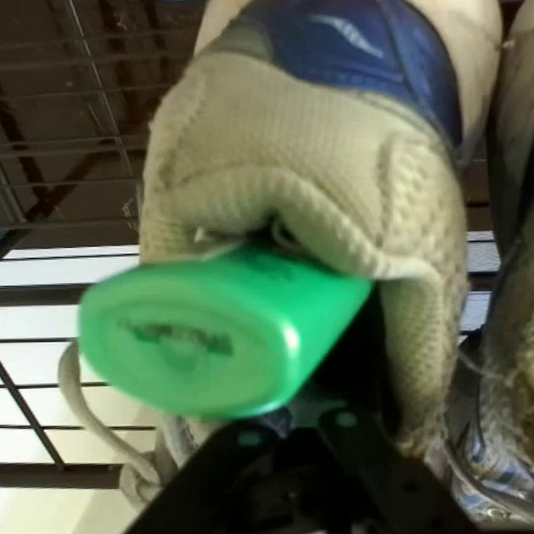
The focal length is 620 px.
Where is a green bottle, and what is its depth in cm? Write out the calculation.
Pixel: (210, 334)
Endpoints: (87, 360), (357, 312)
Size in pixels = √((357 − 87)² + (360 − 312)²) = 274 px
True size ≈ 4.8 cm
Depth = focal length × true size ÷ size in pixels = 620 × 4.8 ÷ 274 = 10.9 cm
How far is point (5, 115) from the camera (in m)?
0.579
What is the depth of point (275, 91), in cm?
10.9
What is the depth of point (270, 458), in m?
0.113
